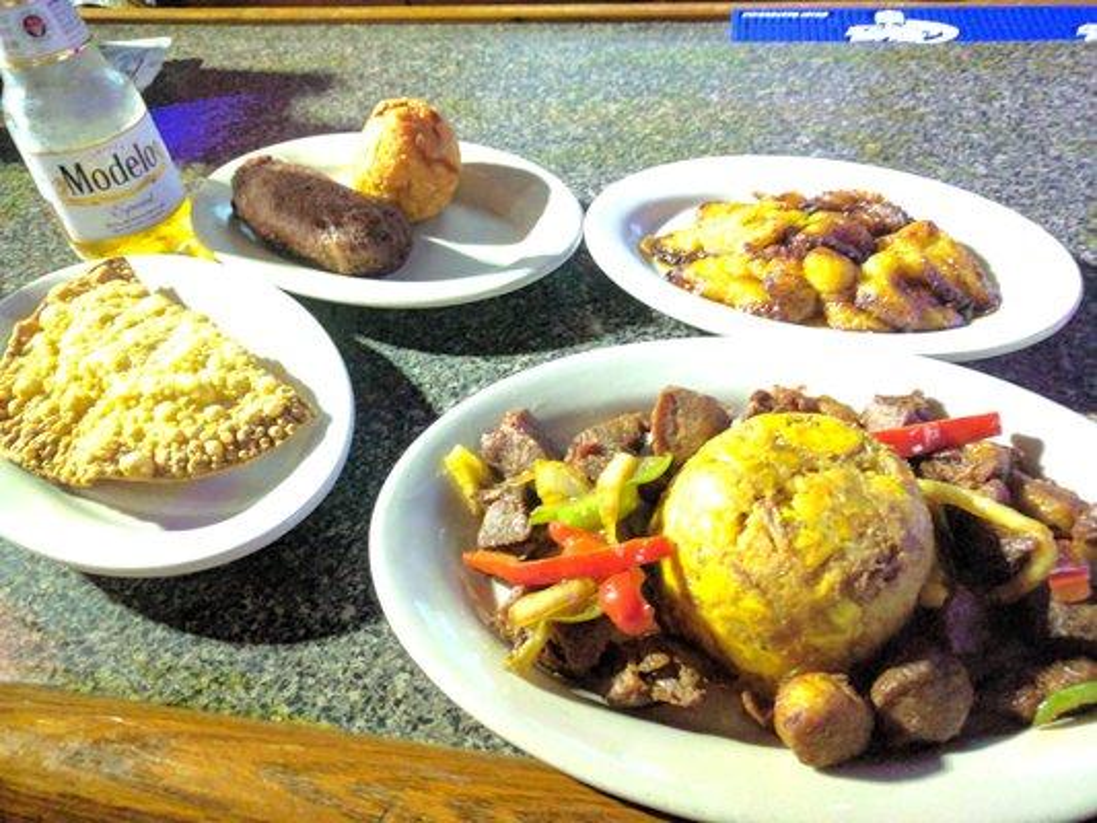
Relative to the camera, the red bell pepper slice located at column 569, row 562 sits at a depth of 18 in.
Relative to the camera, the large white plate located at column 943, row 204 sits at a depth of 26 in.
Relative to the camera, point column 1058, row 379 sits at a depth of 22 in.
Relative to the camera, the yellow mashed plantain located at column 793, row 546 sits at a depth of 18 in.
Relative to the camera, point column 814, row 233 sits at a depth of 24 in.
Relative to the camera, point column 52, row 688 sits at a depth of 19 in.
